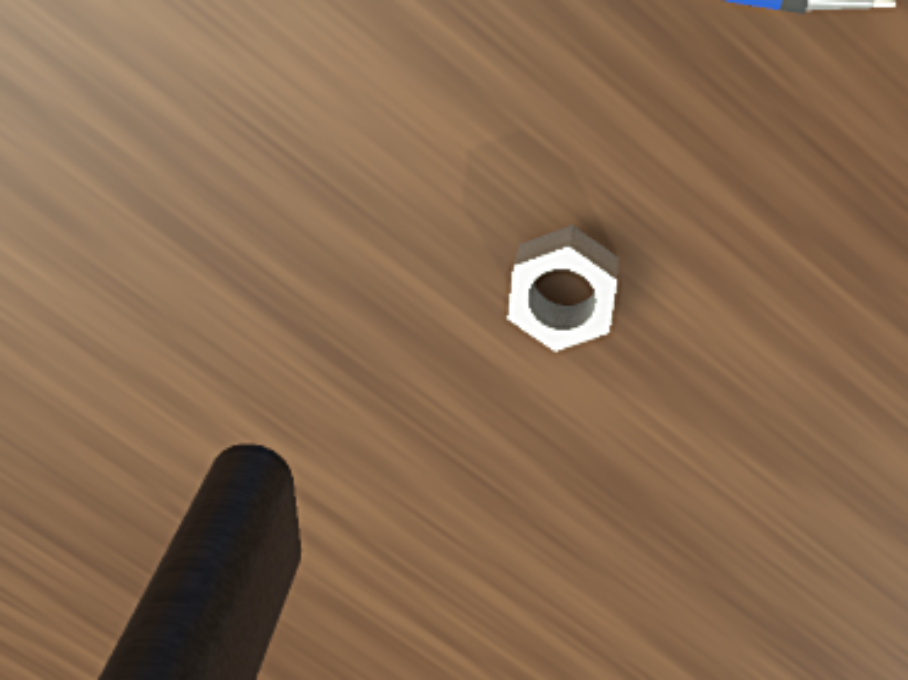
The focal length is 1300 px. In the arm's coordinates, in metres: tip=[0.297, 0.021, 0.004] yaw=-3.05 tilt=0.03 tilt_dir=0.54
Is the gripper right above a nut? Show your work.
Nut: at (556, 316)
Going straight down, the gripper lands at: (646, 157)
Error right in the picture ≈ -0.015 m
Error up in the picture ≈ -0.027 m
Picture right, in the arm's axes = (cos(yaw), sin(yaw)) = (cos(-3.05), sin(-3.05)) = (-0.996, -0.091)
Picture up, in the arm's axes = (-sin(yaw), cos(yaw)) = (0.091, -0.996)
Move = error right * picture right + error up * picture up = -0.015 * (-0.996, -0.091) + (-0.027) * (0.091, -0.996) = (0.012, 0.028) m
Target = tip + move = (0.297, 0.021) + (0.012, 0.028) = (0.309, 0.049) m
Length of the move = sqrt(0.012^2 + 0.028^2) = 0.030 m
Lined up (within 0.02 m)? 0.030 >= 0.02, so no
